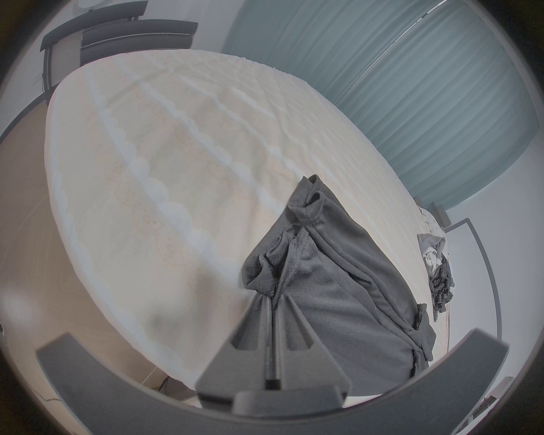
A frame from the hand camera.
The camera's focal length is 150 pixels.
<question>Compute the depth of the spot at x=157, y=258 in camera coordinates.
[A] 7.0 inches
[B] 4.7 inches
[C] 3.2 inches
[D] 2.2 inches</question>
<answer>[C]</answer>
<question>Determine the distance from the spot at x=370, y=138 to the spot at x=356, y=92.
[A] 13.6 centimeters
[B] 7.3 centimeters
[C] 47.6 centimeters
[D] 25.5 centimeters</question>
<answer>[C]</answer>
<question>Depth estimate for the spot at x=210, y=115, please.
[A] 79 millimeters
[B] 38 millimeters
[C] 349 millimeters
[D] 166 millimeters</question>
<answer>[D]</answer>
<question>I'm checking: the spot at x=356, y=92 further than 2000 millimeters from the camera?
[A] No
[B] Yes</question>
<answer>[A]</answer>
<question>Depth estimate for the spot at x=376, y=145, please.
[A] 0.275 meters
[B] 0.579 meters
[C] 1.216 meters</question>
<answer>[C]</answer>
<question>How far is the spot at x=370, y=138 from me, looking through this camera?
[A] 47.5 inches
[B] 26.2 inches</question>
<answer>[A]</answer>
